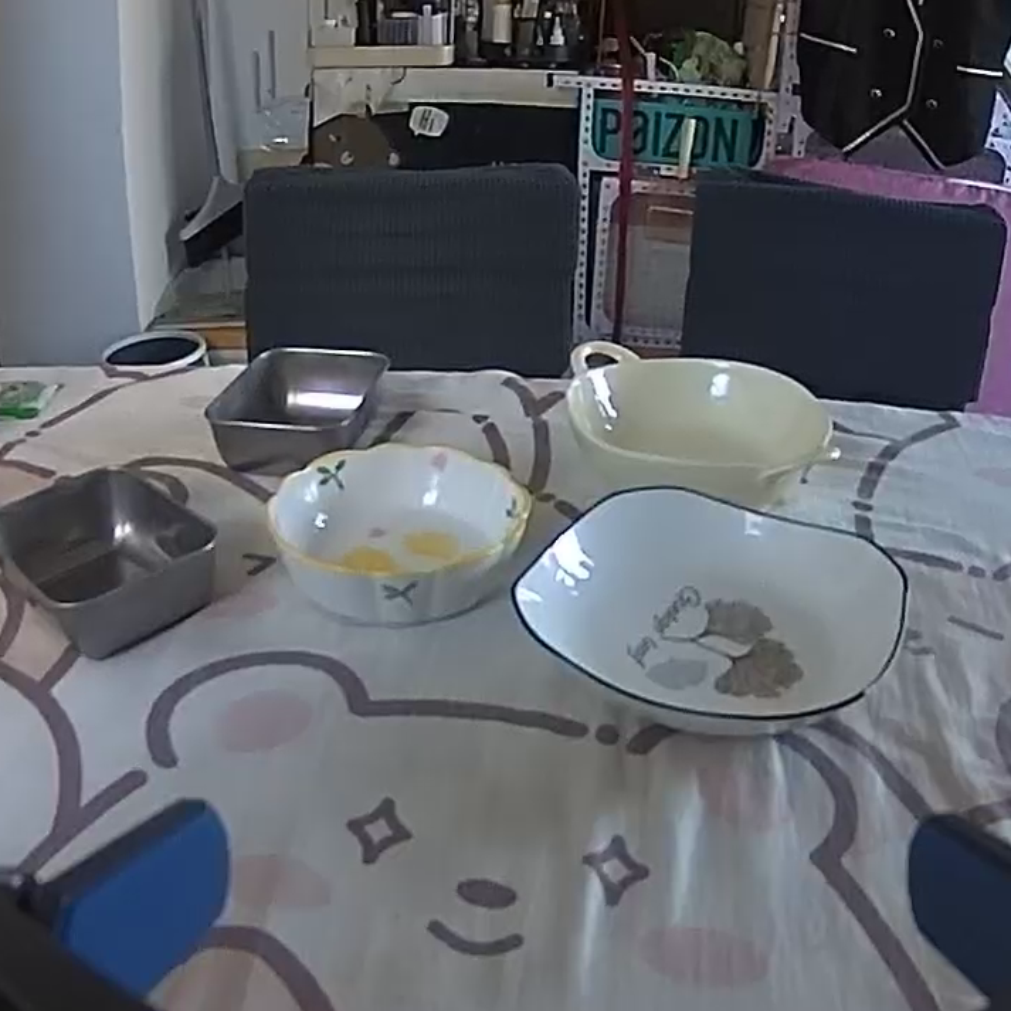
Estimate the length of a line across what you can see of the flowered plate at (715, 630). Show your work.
Physical span ≈ 19.5 cm
Opposite edges: (528, 565), (893, 665)
Apparent span = √((893 - 528)² + (665 - 565)²) = 378 px
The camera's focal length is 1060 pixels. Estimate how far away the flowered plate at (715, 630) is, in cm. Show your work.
Depth = focal length × physical span / apparent span = 1060 × 19.5 / 378 = 54.7 cm
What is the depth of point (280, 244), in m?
1.14
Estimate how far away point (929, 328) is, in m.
1.22
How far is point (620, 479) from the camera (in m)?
0.66
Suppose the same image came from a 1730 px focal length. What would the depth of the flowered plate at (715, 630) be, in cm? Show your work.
Depth = focal length × physical span / apparent span = 1730 × 19.5 / 378 = 89.2 cm
